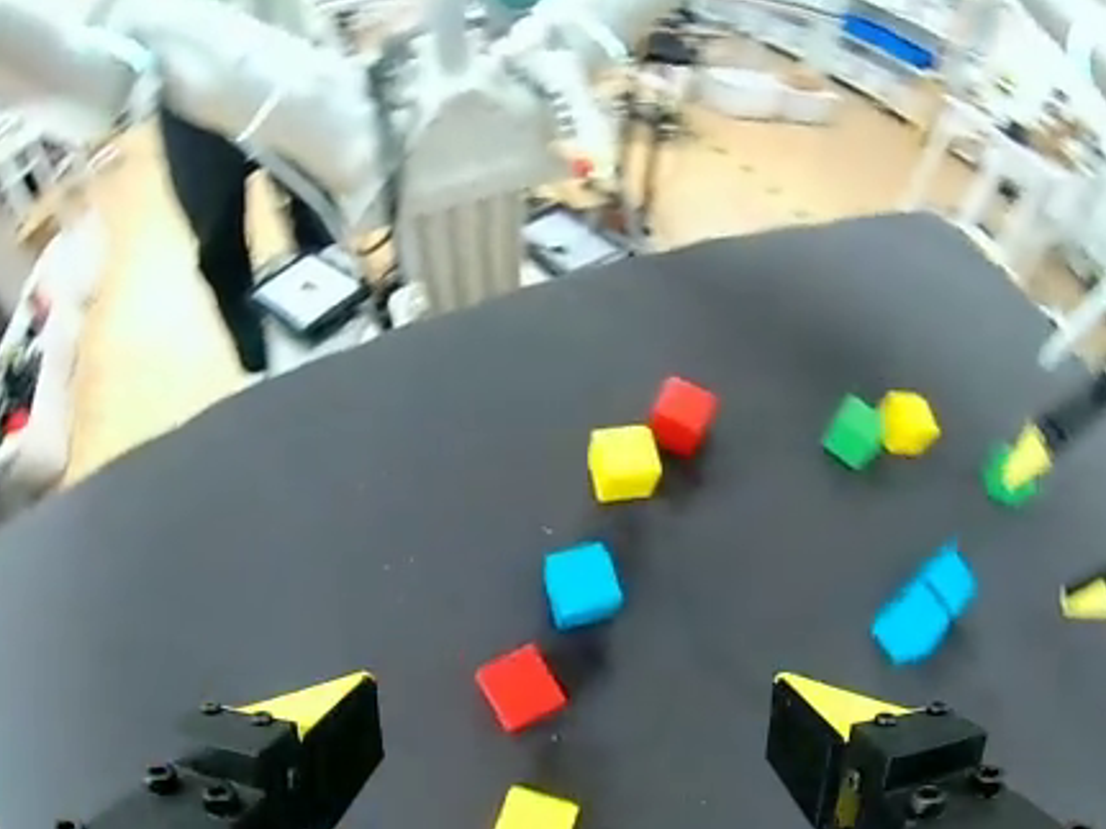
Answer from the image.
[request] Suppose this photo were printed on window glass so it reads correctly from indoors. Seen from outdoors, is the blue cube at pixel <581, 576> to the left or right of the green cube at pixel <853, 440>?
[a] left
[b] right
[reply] [b] right
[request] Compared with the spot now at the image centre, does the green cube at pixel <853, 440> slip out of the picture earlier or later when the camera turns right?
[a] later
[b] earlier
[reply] [a] later
